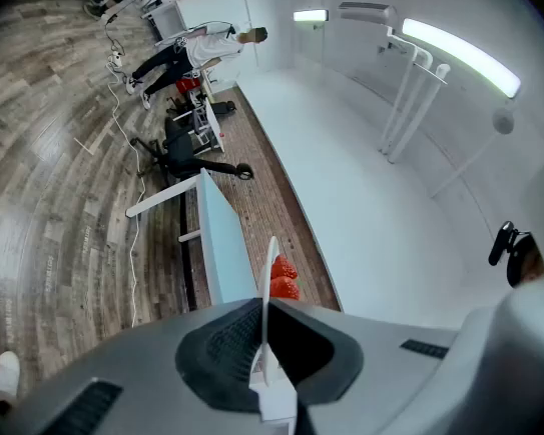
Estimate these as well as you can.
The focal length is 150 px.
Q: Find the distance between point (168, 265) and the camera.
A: Approx. 48.0 inches
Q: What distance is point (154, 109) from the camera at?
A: Approx. 61.8 inches
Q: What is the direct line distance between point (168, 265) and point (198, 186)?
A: Approx. 35.6 inches
